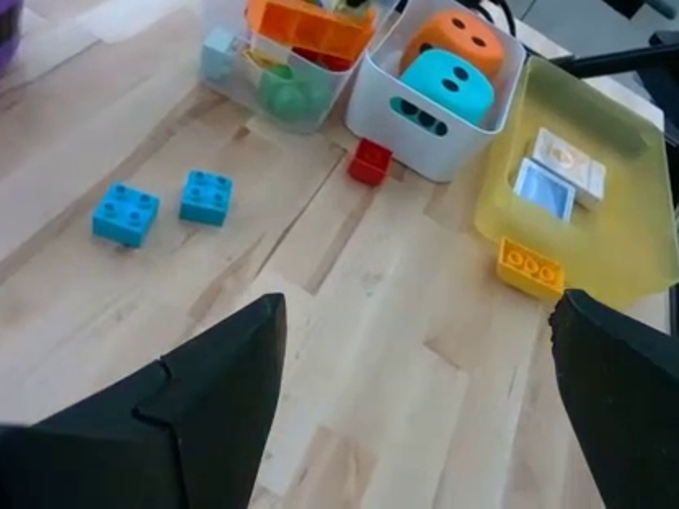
In the photo, is the red block at <368, 168> right or left of the small blue block at <128, 208>?
Answer:
right
Is the small blue block at <128, 208> too wide to grasp if the fingers open to 16 mm? Return a boolean.
Answer:
true
